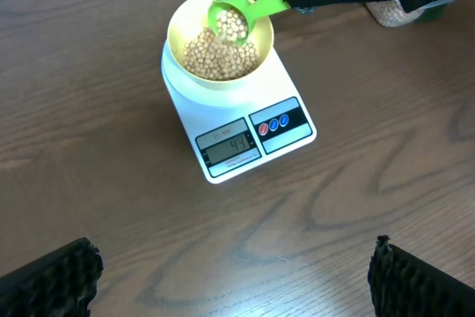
By how much, and which way, is the bowl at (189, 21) off to the side of the gripper, in m? left: 0.058
What's the along-axis gap between the gripper tips and the bowl, in m? Just the number. 0.307
How far must the jaws travel forward to reach the level of the white scale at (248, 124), in m? Just the number. 0.269
Give me the side offset to the white scale, measured from the fingertips. Use m. right: 0.013
Seen from my wrist camera, is the bowl above or below my line, and how far, in m? up: 0.070
